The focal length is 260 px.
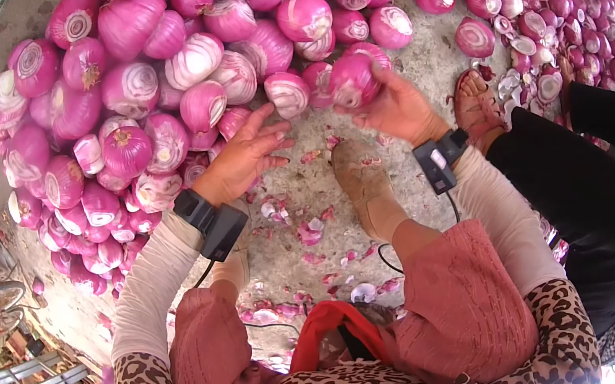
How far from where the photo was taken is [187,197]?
0.930ft

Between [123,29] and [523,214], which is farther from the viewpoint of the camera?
[523,214]

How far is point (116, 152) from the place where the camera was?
25.3 cm

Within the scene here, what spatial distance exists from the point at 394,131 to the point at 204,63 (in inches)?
10.98

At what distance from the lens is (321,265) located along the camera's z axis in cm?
58.9

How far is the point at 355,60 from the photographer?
297 millimetres

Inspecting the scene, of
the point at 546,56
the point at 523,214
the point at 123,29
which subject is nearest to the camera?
the point at 123,29

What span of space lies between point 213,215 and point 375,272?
1.478 feet

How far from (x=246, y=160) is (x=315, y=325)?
0.28 meters

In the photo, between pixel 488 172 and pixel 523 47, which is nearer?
pixel 488 172

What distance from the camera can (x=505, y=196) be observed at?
261mm

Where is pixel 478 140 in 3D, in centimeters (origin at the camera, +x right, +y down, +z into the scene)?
(35.1, -9.9, 43.8)

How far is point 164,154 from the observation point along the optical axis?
0.32 m

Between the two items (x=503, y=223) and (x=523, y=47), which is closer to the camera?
(x=503, y=223)

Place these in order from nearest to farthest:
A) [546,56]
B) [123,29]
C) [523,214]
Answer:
[123,29], [523,214], [546,56]

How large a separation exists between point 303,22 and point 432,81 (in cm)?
30.2

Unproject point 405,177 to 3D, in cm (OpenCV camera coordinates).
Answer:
(20.5, -2.9, 51.5)

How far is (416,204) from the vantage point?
541mm

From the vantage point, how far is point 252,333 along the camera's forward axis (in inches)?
26.83

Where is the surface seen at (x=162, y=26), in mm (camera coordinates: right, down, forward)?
(-177, -191, 223)

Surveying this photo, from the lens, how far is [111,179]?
12.64 inches

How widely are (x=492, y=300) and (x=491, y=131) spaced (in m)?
0.40

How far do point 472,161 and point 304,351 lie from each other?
14.23 inches
